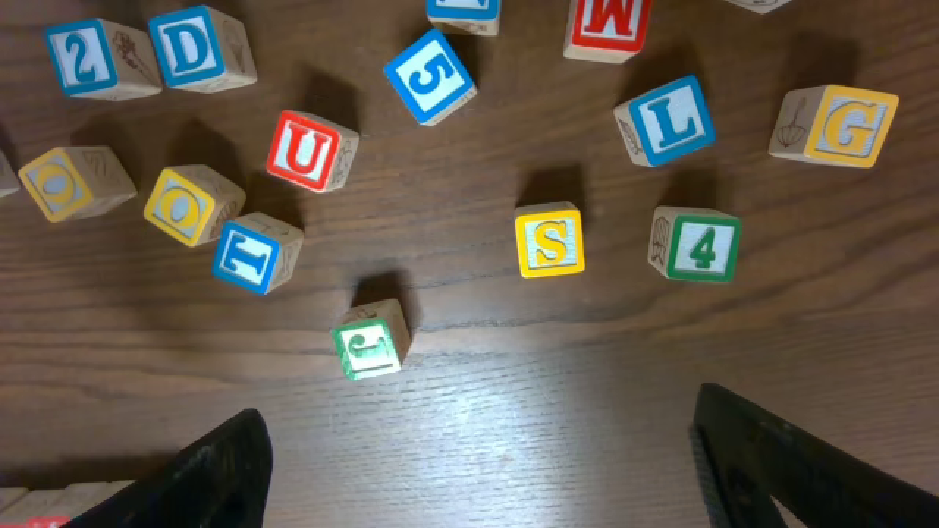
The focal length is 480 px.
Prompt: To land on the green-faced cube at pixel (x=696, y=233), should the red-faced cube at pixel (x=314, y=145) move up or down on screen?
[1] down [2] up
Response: [1]

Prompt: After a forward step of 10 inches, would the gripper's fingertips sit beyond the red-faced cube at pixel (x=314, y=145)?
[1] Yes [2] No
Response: [1]

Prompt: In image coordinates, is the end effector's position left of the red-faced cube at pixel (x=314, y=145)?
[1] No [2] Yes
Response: [1]

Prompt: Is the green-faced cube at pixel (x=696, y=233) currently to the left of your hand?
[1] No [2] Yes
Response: [1]

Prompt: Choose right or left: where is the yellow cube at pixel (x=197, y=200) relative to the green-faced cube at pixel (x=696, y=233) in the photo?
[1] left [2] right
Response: [1]

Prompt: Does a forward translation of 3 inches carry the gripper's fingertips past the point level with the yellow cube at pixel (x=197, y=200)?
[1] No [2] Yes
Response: [1]

